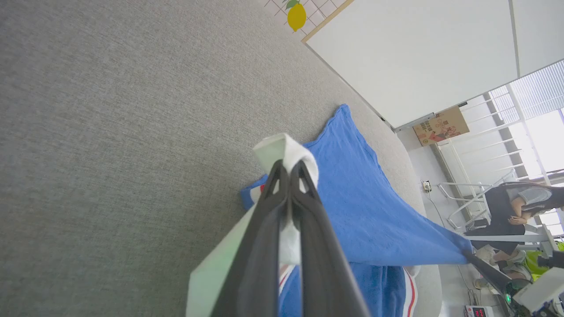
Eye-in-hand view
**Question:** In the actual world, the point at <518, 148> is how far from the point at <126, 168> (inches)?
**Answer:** It's about 155.0 inches.

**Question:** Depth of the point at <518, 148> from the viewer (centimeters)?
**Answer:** That's 256.0 centimeters.

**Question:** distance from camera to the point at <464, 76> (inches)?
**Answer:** Estimated at 48.9 inches.

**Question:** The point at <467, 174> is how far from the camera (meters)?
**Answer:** Around 2.992 meters.

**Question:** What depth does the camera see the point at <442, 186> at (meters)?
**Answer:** The depth is 2.622 meters.

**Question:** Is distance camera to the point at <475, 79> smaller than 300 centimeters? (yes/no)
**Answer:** Yes

